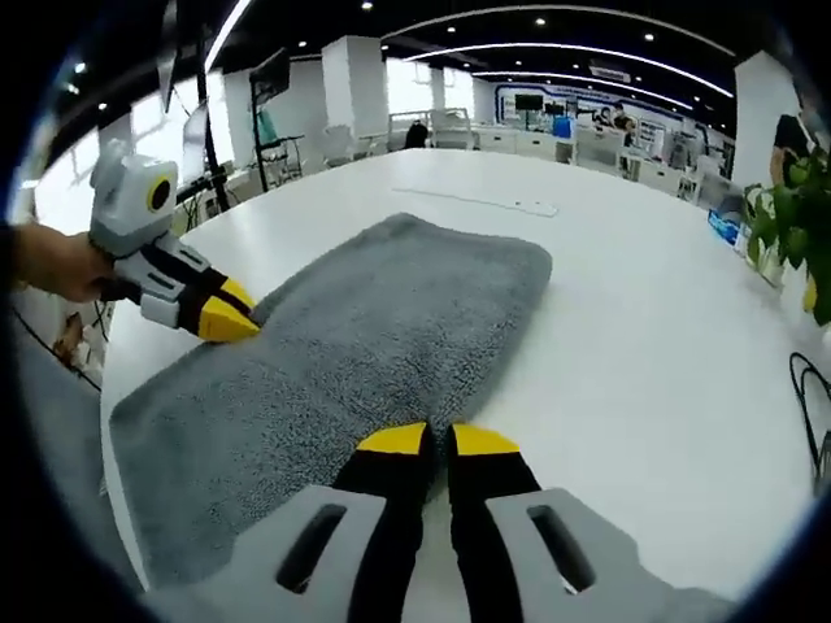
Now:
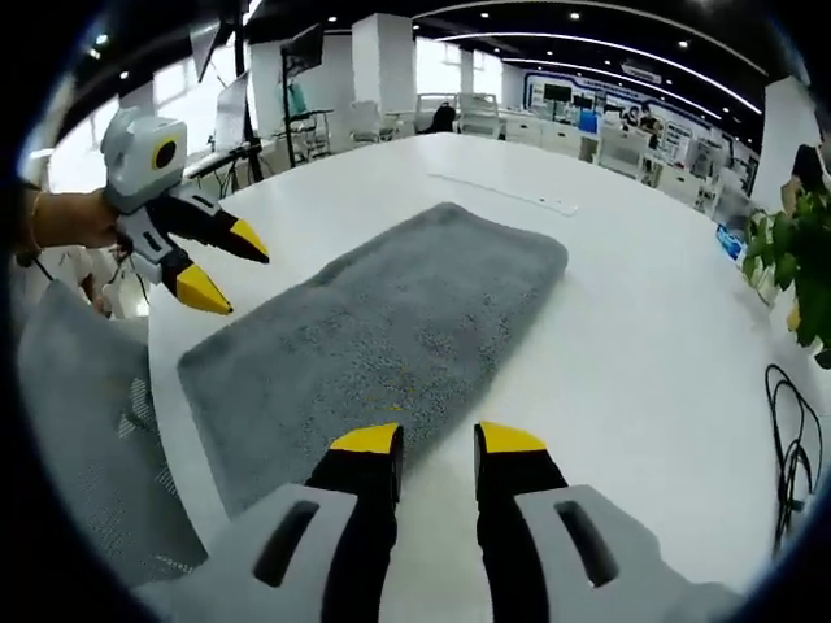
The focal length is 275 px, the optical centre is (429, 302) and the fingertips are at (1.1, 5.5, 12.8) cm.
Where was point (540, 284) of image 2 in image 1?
[523, 290]
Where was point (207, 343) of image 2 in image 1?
[139, 394]
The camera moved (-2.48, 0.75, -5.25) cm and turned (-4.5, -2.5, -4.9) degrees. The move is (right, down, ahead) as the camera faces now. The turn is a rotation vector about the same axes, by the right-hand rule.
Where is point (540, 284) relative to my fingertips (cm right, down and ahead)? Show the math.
In image 1: (523, 290)
Lens distortion: small
Corrected for the turn = (523, 290) rotated by (4.5, 2.5, 4.9) degrees = (539, 277)
Shift in y = 277 − 284 = -7 px, too small to triangulate
Estimated depth ≈ 23.6 cm
Right of the camera ≈ 10.1 cm
Down from the camera ≈ -1.6 cm
From the fingertips = (right, down, depth) − fingertips = (10.1, -1.6, 23.6) − (1.1, 5.5, 12.8) = (9.0, -7.1, 10.8) cm
Between the fingers? no
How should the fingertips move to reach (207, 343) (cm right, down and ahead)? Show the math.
In image 1: (139, 394)
Lens distortion: too large to triangulate
Estimated depth ≈ 17.8 cm
Right of the camera ≈ -19.3 cm
Down from the camera ≈ 3.6 cm
From the fingertips = (right, down, depth) − fingertips = (-19.3, 3.6, 17.8) − (1.1, 5.5, 12.8) = (-20.4, -1.9, 5.0) cm
Between the fingers? no
